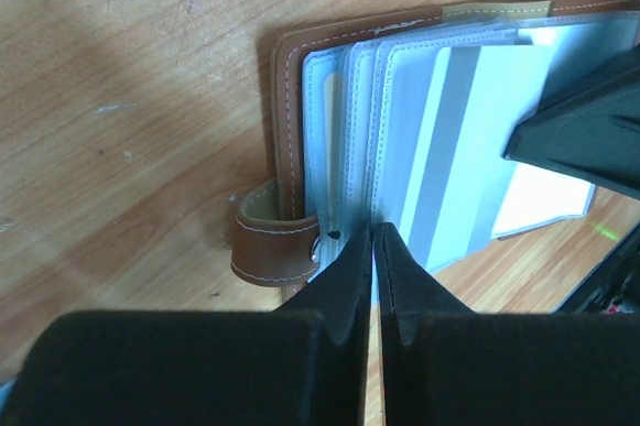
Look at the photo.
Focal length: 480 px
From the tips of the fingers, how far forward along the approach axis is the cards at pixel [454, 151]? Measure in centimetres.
About 2.1 centimetres along the axis.

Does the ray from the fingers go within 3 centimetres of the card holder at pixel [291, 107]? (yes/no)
no

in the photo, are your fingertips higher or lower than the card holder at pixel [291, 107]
The fingertips are lower in the photo.

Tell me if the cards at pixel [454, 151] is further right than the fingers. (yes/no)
yes

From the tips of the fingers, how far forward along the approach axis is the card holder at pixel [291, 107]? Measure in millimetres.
Around 7 millimetres to go.

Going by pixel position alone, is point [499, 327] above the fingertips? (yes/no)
No.

